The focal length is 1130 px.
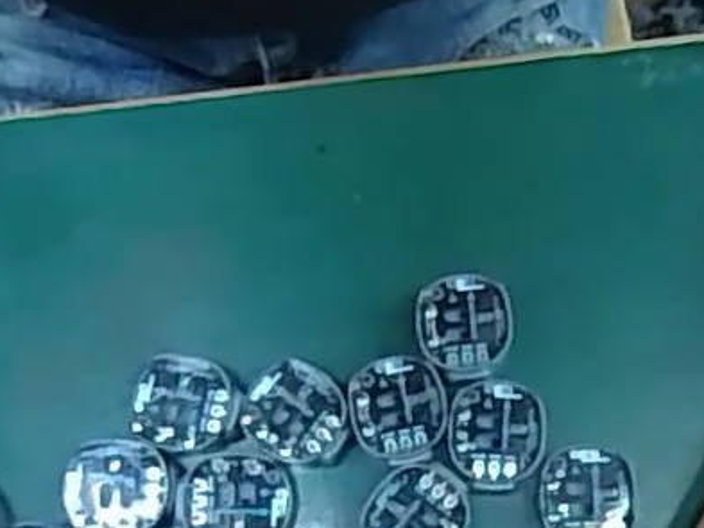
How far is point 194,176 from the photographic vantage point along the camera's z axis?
32.6 cm

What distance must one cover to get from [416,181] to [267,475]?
90mm

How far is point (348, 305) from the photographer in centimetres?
30.8

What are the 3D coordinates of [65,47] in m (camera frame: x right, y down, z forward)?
(-0.131, -0.099, 0.532)

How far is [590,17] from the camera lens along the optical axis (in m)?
0.544

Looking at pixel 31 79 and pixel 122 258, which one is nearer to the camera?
pixel 122 258

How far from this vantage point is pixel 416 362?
29.8cm

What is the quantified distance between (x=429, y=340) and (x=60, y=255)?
4.25 inches

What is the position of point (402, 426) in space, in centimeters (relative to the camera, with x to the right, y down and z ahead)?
(1.3, 4.2, 29.3)

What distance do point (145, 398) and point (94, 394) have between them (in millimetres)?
17

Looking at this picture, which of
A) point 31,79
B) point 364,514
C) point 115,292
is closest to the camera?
point 364,514

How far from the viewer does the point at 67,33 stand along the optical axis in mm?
532

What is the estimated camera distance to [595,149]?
31.8 cm

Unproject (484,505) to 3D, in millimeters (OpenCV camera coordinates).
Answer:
(34, 62, 287)

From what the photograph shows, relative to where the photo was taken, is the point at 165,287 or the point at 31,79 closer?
the point at 165,287

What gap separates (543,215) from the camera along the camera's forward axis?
0.311 meters

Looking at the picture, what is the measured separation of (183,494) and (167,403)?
2.4 cm

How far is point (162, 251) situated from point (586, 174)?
4.74 inches

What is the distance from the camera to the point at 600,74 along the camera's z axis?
324mm

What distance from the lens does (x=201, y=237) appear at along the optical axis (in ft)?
1.051

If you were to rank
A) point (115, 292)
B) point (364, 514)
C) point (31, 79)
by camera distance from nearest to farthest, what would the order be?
1. point (364, 514)
2. point (115, 292)
3. point (31, 79)

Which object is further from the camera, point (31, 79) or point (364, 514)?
point (31, 79)
